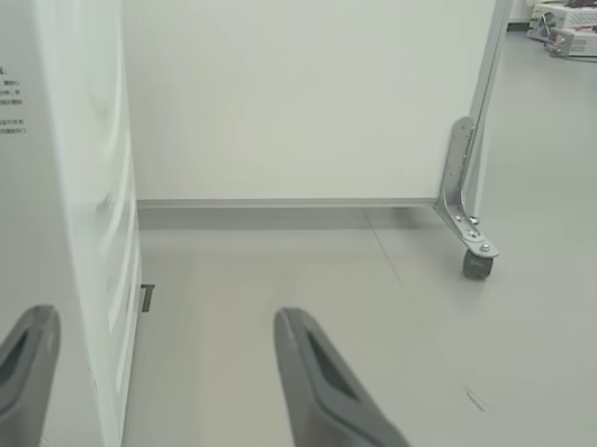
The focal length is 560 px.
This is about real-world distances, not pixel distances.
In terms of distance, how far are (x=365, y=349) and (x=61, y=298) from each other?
53.3 cm

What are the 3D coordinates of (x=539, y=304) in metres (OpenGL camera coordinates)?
(0.369, -0.133, -0.999)

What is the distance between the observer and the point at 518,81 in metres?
2.289

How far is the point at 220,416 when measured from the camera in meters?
0.691

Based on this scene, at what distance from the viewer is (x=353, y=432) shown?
7.8 cm

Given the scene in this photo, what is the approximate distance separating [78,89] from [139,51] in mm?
536

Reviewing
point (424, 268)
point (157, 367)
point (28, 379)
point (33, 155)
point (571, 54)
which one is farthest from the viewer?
point (571, 54)

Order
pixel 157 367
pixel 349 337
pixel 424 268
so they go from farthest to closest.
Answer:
1. pixel 424 268
2. pixel 349 337
3. pixel 157 367

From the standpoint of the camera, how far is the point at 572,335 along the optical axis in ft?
3.070

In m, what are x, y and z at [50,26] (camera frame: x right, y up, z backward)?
(-0.155, 0.128, -0.336)

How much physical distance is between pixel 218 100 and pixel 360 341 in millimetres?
464

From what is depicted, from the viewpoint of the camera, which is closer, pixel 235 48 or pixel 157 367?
pixel 157 367

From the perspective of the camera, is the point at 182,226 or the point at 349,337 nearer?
the point at 349,337

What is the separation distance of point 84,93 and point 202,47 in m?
0.512

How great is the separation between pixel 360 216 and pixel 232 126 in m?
0.364

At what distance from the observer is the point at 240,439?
0.663 m

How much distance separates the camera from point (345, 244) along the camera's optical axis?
1.122 meters

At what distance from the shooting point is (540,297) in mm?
1023

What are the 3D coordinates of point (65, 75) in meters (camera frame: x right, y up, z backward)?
(-0.161, 0.106, -0.372)

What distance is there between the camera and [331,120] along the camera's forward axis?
103.4 cm

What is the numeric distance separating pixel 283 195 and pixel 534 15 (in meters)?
2.459

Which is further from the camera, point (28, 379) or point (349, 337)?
point (349, 337)

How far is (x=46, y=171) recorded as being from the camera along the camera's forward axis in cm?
36.3
